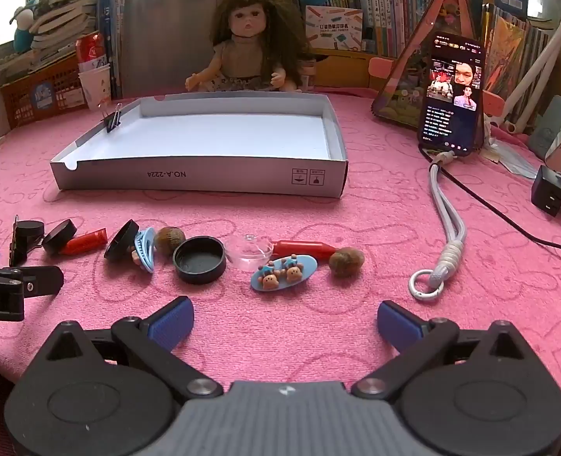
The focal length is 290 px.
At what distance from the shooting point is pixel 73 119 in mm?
482

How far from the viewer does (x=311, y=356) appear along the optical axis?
137 millimetres

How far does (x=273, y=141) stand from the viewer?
0.33m

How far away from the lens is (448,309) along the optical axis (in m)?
0.15

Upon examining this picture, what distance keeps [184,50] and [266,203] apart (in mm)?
498

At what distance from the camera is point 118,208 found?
8.95 inches

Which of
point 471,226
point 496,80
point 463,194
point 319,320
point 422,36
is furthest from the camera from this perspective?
point 496,80

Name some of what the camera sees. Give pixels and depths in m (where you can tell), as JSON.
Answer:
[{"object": "clear dome", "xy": [250, 252]}, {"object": "blue bear hair clip", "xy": [284, 275], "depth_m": 0.166}, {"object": "shallow grey box", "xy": [198, 183], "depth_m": 0.241}, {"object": "phone", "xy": [453, 98], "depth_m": 0.304}, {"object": "doll", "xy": [248, 43], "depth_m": 0.444}, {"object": "small binder clip", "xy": [113, 119], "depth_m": 0.335}]

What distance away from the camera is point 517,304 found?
15.2cm

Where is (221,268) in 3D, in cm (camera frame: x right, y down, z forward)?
(-3.6, 2.4, 17.3)

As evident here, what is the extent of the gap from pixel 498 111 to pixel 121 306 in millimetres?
518

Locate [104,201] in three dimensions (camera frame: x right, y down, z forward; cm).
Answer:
(-16.5, -2.5, 23.7)

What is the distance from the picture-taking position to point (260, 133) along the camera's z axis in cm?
34.9

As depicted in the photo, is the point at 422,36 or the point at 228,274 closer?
the point at 228,274

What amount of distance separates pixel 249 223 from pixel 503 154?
43.7cm

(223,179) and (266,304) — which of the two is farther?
(223,179)

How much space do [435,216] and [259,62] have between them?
0.41 metres

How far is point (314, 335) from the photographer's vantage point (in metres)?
0.15
